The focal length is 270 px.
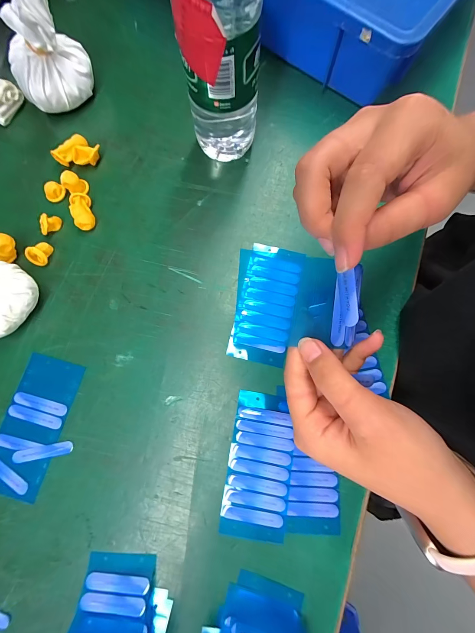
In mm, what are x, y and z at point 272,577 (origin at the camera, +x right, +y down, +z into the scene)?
(29, 216, 224)

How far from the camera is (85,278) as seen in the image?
278 millimetres

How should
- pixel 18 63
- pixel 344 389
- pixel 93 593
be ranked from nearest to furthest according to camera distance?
1. pixel 344 389
2. pixel 93 593
3. pixel 18 63

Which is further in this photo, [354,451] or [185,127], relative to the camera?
[185,127]

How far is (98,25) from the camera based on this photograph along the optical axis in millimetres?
337

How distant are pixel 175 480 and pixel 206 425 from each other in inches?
2.09

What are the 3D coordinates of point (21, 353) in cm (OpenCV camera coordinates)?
(-20.9, 3.6, 26.2)

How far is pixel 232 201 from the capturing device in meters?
0.29

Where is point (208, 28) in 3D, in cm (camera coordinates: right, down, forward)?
(-2.0, -19.2, 18.0)

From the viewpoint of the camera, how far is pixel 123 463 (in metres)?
0.24

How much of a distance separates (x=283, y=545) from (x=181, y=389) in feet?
0.52

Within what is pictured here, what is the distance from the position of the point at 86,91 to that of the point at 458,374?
0.46 metres

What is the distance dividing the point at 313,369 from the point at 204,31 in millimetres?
234

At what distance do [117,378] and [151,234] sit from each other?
151 millimetres

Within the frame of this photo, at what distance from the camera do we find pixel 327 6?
0.820 ft

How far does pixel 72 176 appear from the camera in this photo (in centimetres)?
28.3

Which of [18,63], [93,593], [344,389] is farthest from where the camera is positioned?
[18,63]

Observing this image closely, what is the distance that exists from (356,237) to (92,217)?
0.881 feet

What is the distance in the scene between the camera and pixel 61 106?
0.30 m

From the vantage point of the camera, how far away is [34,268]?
278 millimetres

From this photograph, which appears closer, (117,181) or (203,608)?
(203,608)

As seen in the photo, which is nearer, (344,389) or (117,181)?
(344,389)

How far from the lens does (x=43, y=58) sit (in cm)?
27.0
